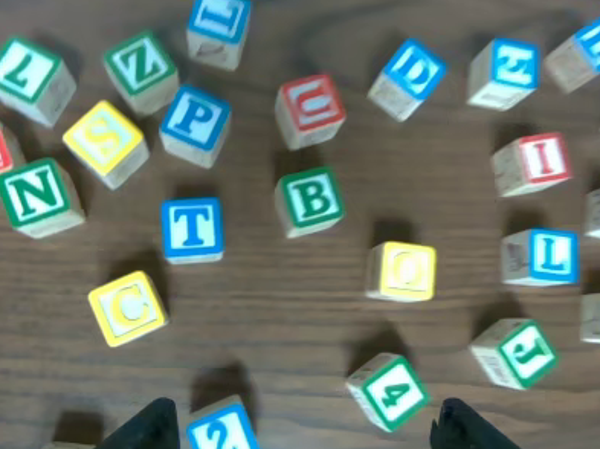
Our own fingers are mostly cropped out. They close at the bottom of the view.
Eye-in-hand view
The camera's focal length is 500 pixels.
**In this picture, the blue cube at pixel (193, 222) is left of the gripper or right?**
Left

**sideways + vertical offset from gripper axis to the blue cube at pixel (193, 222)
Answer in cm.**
6 cm left / 3 cm down

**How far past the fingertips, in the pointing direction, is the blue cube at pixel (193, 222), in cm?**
About 17 cm

